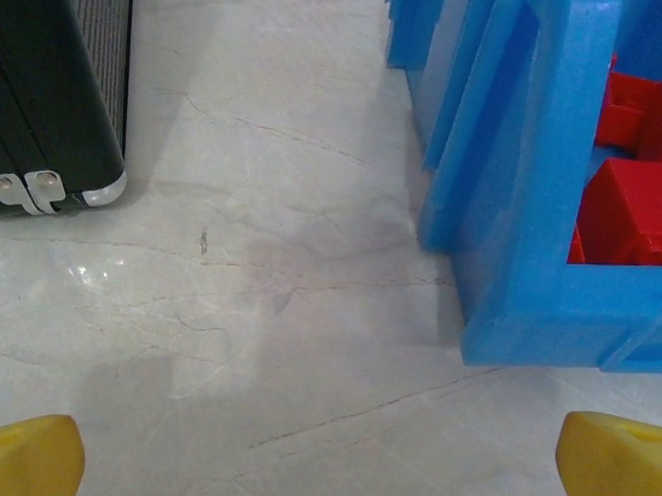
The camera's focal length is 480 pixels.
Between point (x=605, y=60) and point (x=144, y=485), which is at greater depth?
point (x=144, y=485)
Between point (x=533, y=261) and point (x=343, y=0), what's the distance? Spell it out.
twenty-nine centimetres
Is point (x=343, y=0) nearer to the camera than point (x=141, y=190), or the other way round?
point (x=141, y=190)
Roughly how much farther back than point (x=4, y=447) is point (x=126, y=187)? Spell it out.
thirteen centimetres
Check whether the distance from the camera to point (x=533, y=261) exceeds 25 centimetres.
no
